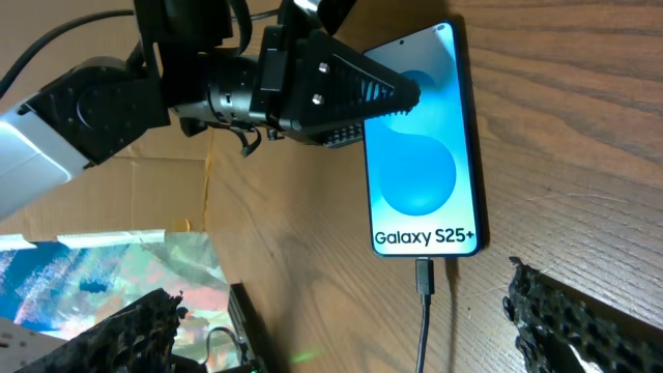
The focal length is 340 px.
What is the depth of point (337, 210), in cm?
35.5
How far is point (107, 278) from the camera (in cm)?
88.9
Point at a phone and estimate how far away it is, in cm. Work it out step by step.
Pixel: (420, 144)
Endpoints: (413, 33), (430, 256)
Size in the image = sqrt((430 - 413)^2 + (256 - 33)^2) = 224 px
Actual size: about 15.7 cm
Depth = focal length * actual size / size in the image = 340 * 15.7 / 224 = 23.8 cm
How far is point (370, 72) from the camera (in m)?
0.209
